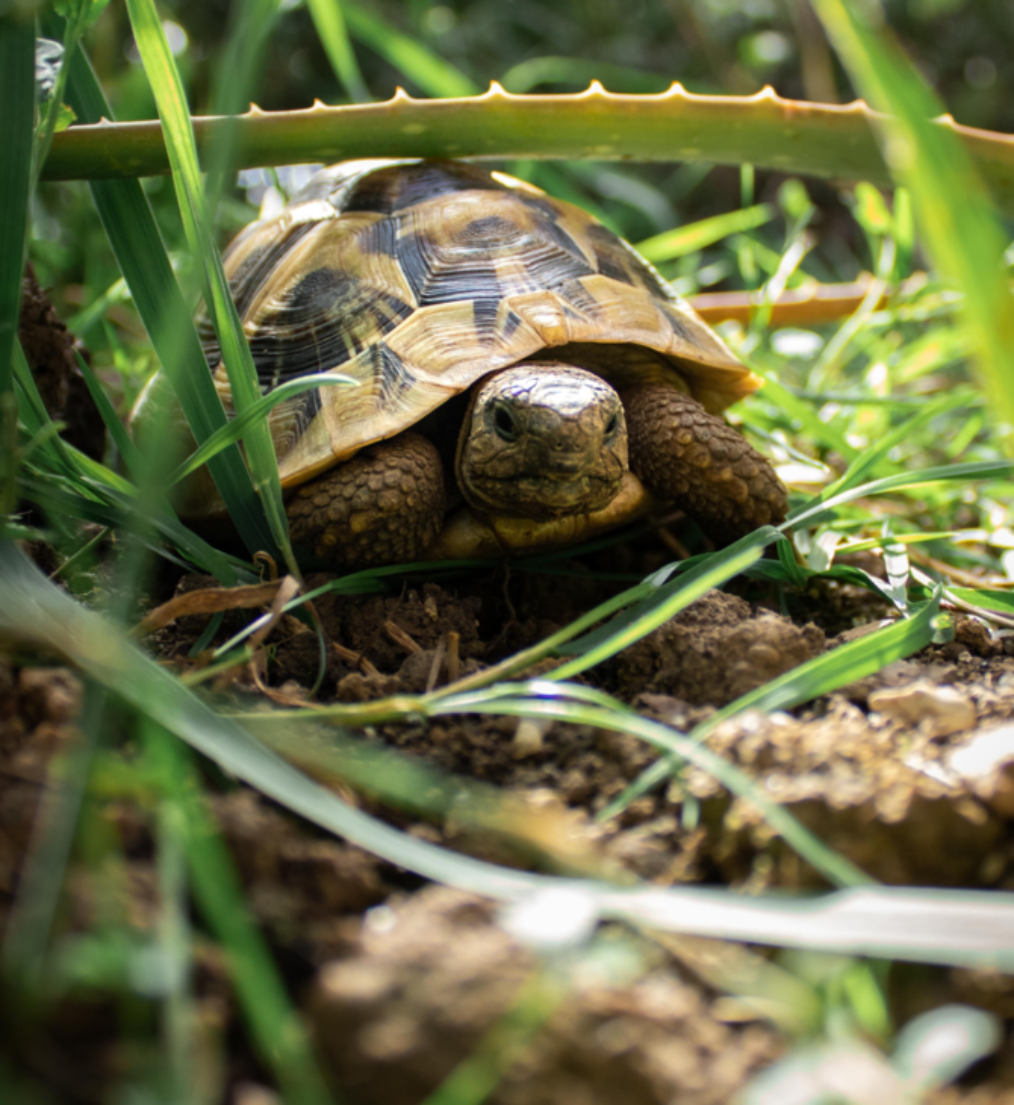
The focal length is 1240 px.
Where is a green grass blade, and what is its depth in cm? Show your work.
Position in the image: (167, 309)
Edge pixels: (49, 14), (258, 550)
Size in pixels = √((258 - 49)² + (550 - 14)²) = 575 px
Real size ≈ 10.6 cm
Depth = focal length × real size / size in pixels = 1240 × 10.6 / 575 = 22.9 cm
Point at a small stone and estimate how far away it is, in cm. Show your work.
Position in the image: (925, 707)
Edge pixels: (869, 697), (975, 718)
Size in pixels = √((975 - 869)² + (718 - 697)²) = 108 px
Real size ≈ 1.7 cm
Depth = focal length × real size / size in pixels = 1240 × 1.7 / 108 = 19.5 cm
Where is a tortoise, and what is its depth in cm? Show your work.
Position in the image: (480, 373)
Edge pixels: (230, 282), (784, 491)
Size in pixels = √((784 - 230)² + (491 - 282)²) = 592 px
Real size ≈ 12.8 cm
Depth = focal length × real size / size in pixels = 1240 × 12.8 / 592 = 26.8 cm
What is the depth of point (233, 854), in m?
0.160
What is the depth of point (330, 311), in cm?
26.8
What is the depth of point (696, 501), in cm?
27.2
